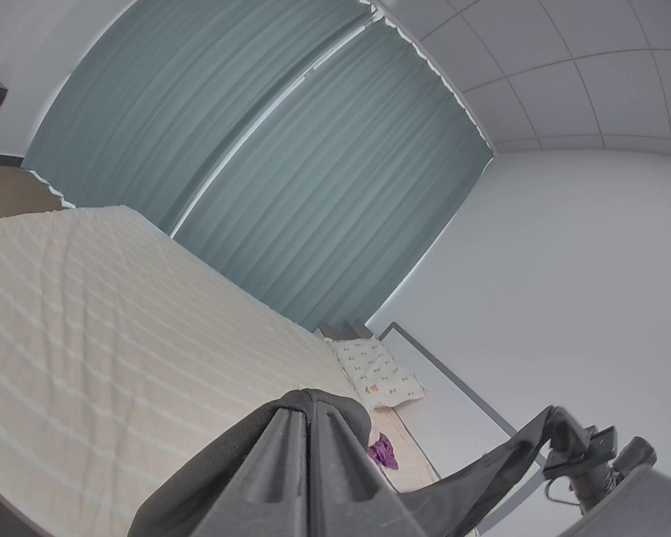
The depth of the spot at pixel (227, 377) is 2.1 ft.
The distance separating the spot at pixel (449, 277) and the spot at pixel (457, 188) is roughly 3.2 ft.
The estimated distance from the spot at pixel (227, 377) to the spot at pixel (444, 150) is 7.9 ft.
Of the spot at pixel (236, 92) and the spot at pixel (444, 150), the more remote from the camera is the spot at pixel (444, 150).
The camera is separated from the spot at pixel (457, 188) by 7.2 ft.
